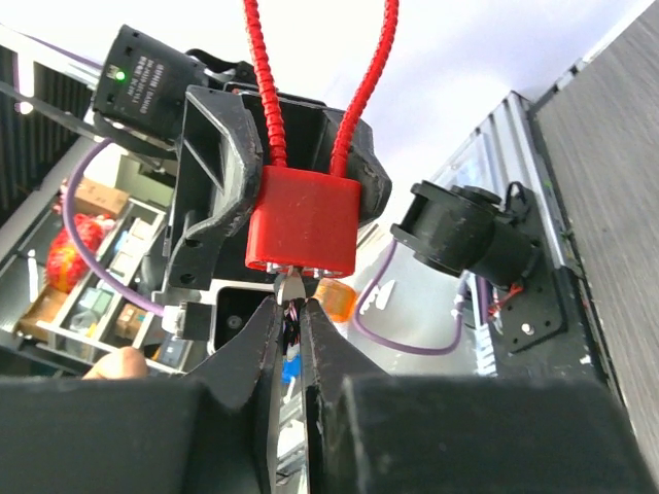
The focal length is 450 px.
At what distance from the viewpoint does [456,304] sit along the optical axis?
576 millimetres

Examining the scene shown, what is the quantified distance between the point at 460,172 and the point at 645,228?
0.350 metres

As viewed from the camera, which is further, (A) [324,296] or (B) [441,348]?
(A) [324,296]

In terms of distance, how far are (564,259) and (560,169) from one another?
0.403 feet

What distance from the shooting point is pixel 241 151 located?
131mm

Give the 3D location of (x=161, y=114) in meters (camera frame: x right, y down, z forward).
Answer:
(-0.098, -0.077, 0.253)

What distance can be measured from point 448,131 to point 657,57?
12.24 inches

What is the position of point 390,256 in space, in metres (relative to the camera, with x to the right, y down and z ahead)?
(0.110, 0.018, 0.821)

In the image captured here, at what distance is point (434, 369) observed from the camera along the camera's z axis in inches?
22.53

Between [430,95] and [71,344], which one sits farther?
[71,344]

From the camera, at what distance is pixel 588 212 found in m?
0.455

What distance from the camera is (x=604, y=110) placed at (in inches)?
19.45

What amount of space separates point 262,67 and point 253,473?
12.4 cm

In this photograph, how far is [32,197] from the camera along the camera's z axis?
3.899 meters

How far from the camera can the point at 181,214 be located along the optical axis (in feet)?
0.675

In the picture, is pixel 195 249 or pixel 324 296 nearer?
pixel 195 249

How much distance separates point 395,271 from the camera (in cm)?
79.6

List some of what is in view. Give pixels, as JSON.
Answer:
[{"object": "red cable shackle", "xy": [368, 82]}]
